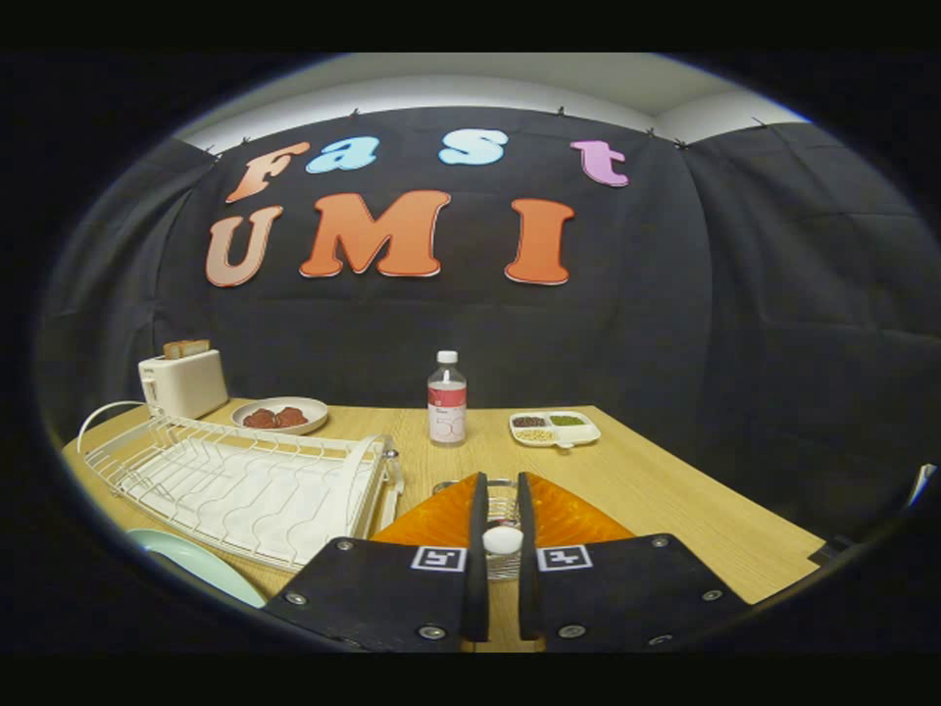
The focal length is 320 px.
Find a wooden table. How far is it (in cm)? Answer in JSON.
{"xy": [641, 480], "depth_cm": 40.1}
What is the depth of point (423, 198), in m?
0.676
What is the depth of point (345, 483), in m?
0.190
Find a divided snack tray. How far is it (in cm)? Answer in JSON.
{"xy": [554, 428], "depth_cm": 56.4}
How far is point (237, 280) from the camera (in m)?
0.641
